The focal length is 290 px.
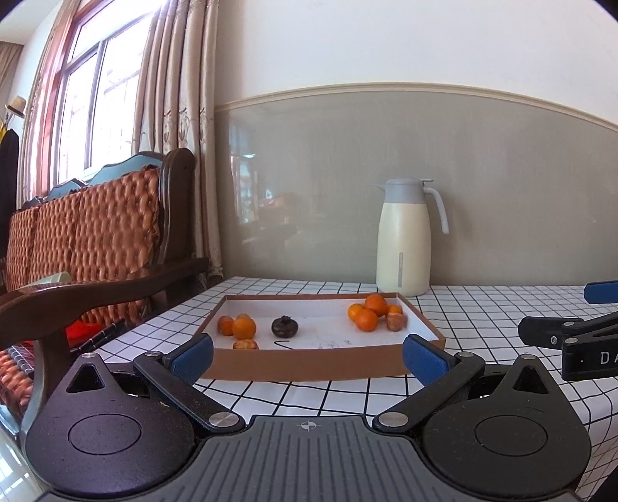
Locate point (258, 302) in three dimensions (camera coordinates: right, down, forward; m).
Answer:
(-0.096, 0.067, 0.540)

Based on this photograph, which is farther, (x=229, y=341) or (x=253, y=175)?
(x=253, y=175)

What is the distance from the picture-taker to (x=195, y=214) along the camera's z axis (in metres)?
0.846

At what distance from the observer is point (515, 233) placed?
68.0cm

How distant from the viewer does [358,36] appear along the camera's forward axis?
0.692m

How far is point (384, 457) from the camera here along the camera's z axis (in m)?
0.048

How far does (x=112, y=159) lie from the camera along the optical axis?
1126 mm

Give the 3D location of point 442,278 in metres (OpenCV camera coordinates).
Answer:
(0.375, 0.033, 0.761)

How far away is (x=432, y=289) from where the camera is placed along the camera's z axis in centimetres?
70.5

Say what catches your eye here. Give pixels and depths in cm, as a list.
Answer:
- dark round fruit [285, 326]: 45.8 cm
- shallow brown cardboard tray [309, 365]: 33.8 cm
- cream thermos jug [404, 238]: 63.3 cm

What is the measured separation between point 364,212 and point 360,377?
0.536 metres

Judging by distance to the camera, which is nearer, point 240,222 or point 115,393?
point 115,393

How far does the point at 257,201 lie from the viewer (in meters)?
0.860

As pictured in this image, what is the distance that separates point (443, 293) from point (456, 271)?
126 mm

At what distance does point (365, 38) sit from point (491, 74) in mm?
409

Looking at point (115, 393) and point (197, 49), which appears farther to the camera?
point (197, 49)

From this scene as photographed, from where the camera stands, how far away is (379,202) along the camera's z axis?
2.532ft

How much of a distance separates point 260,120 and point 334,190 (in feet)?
1.074
